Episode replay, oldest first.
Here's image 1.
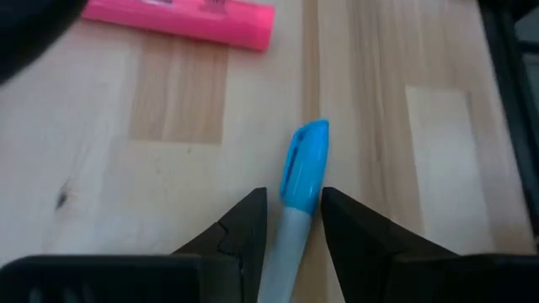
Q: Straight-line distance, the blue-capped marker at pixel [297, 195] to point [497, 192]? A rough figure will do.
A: ~9cm
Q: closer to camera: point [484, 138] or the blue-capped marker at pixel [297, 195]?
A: the blue-capped marker at pixel [297, 195]
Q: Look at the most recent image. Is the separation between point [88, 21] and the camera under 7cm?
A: no
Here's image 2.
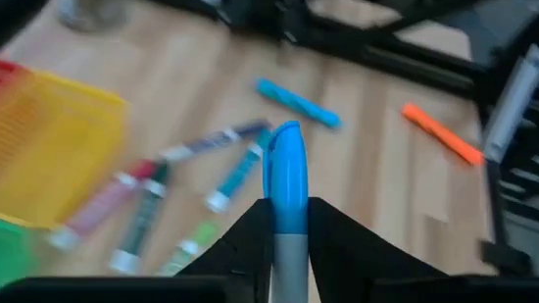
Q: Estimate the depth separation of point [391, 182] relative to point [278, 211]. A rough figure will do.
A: ~29cm
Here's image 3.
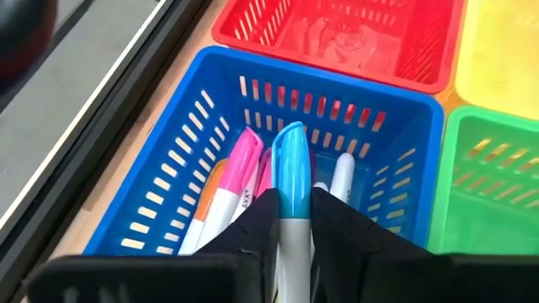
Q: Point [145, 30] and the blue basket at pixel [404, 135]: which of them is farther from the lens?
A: point [145, 30]
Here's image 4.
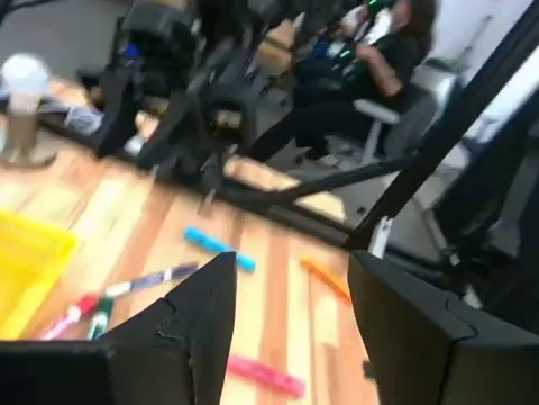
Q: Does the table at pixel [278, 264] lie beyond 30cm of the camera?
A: yes
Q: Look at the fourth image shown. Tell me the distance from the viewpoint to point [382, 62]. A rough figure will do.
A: ~204cm
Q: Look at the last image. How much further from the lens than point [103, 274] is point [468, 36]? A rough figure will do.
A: ~308cm
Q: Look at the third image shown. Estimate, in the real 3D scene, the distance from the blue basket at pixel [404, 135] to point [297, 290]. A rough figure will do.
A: ~8cm
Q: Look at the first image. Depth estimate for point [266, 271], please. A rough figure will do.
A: ~10cm
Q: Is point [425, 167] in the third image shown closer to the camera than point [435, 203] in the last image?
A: yes
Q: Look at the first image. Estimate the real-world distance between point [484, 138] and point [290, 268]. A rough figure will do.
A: ~10cm
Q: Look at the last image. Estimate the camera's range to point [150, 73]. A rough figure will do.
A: ~34cm
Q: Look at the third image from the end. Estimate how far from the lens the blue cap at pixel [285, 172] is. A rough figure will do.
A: ~10cm
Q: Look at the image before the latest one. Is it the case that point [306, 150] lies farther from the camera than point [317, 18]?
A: no
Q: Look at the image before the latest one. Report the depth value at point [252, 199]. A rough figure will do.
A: ~15cm
